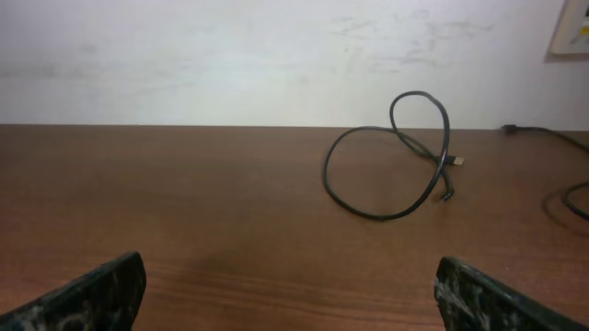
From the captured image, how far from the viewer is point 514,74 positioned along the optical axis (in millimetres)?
520

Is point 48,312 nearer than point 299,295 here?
Yes

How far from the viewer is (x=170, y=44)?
1.934ft

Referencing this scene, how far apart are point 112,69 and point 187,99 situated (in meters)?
0.171

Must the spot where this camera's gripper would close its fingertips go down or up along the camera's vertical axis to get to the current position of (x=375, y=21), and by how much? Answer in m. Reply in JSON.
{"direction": "up", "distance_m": 0.282}

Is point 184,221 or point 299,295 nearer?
point 299,295

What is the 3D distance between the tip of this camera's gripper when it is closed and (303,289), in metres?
0.214

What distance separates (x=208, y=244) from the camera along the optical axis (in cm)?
35.0

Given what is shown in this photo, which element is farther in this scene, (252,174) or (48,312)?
(252,174)

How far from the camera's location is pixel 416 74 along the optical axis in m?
0.546

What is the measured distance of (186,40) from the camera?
1.904ft

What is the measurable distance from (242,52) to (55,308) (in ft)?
1.876

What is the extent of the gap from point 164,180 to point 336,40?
38.4 cm

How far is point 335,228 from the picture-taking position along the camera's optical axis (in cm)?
36.1

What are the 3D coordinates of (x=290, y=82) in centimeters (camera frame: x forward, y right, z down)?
(59.1, -0.3, -16.2)

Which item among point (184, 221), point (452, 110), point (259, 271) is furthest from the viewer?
point (452, 110)

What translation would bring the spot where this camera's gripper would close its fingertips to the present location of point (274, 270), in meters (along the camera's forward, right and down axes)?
(0.217, -0.018, 0.076)

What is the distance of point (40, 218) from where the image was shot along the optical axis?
0.408 m

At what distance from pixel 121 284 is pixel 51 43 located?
0.770m

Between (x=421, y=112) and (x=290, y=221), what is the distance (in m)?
0.369

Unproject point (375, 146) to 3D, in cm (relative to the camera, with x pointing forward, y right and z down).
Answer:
(54.1, 15.1, -3.2)

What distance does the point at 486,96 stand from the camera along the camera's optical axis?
21.50 inches

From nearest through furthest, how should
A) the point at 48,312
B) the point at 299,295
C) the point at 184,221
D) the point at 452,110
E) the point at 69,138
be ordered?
1. the point at 48,312
2. the point at 299,295
3. the point at 184,221
4. the point at 452,110
5. the point at 69,138

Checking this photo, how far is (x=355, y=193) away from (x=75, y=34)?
25.48 inches

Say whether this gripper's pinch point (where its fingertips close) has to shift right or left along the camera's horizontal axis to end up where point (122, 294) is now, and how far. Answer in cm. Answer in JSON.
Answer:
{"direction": "left", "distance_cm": 4.7}

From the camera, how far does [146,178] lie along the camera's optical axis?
487mm

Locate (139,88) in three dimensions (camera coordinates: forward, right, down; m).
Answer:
(0.648, -0.333, -0.165)
